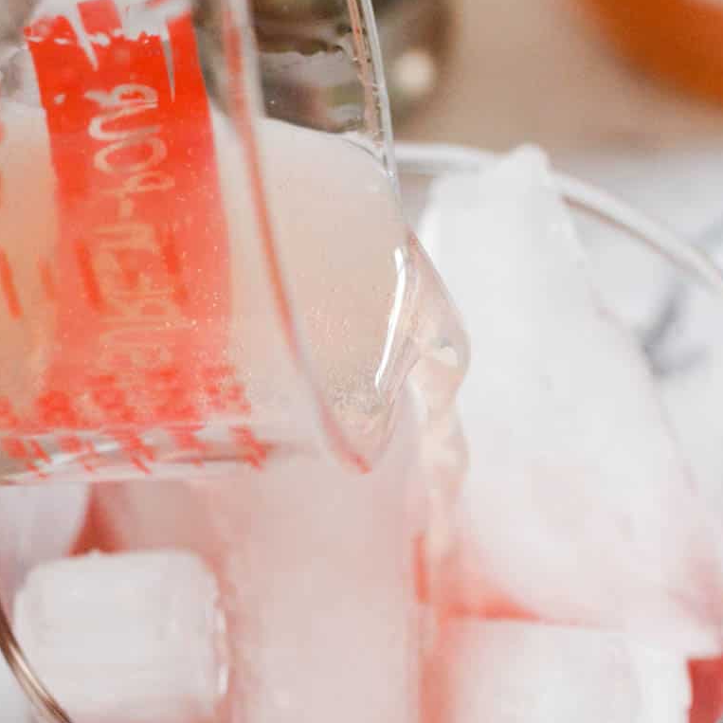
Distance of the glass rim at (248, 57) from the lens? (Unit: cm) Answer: That's 19.5 centimetres.
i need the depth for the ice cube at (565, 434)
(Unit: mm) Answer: That's 282 millimetres.
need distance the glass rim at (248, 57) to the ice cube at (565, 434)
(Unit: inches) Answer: roughly 3.8 inches
